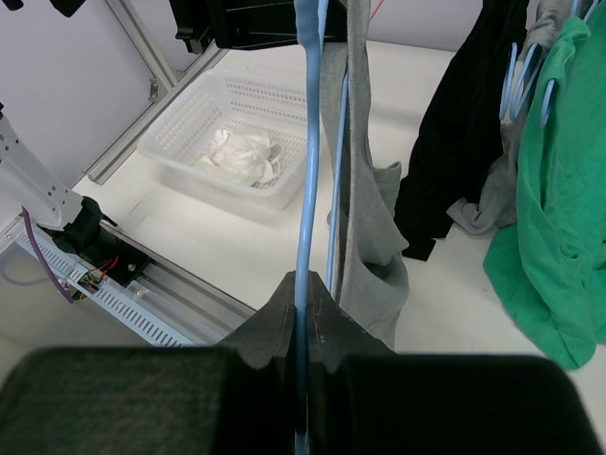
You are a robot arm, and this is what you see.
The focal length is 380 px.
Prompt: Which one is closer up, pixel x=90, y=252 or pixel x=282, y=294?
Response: Pixel x=282, y=294.

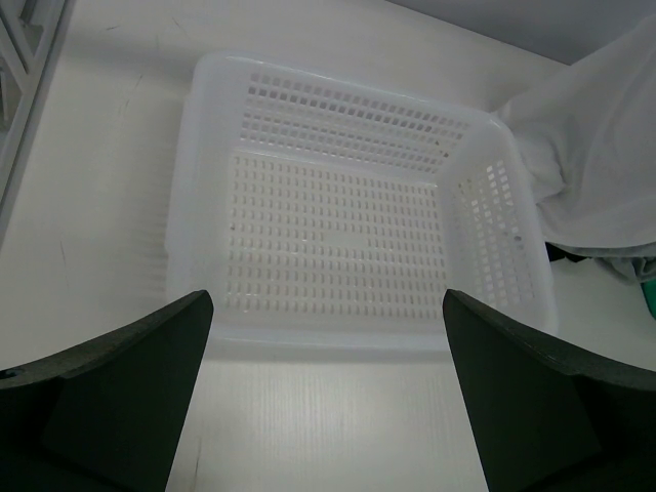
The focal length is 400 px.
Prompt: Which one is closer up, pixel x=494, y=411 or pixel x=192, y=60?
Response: Pixel x=494, y=411.

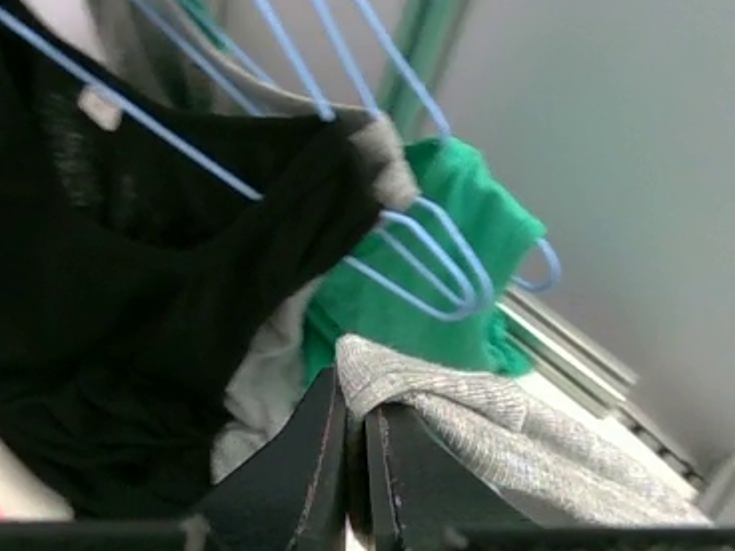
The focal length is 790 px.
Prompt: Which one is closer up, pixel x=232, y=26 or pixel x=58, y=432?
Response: Pixel x=58, y=432.

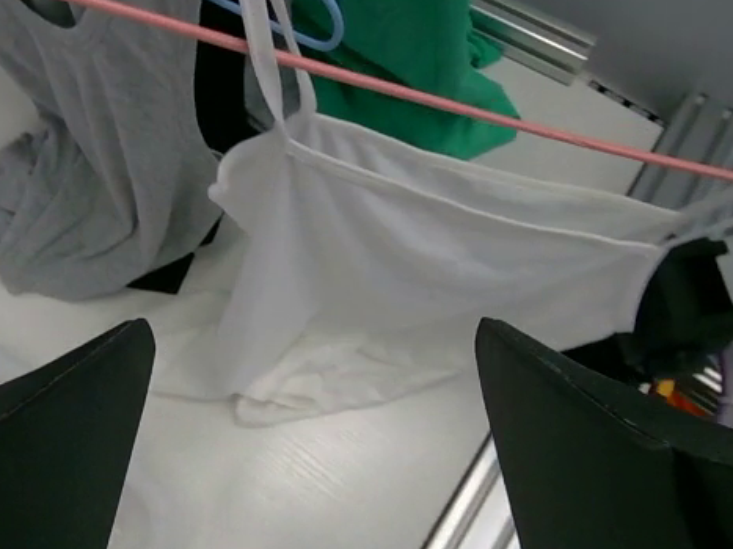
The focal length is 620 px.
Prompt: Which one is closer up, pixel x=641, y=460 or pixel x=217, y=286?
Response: Pixel x=641, y=460.

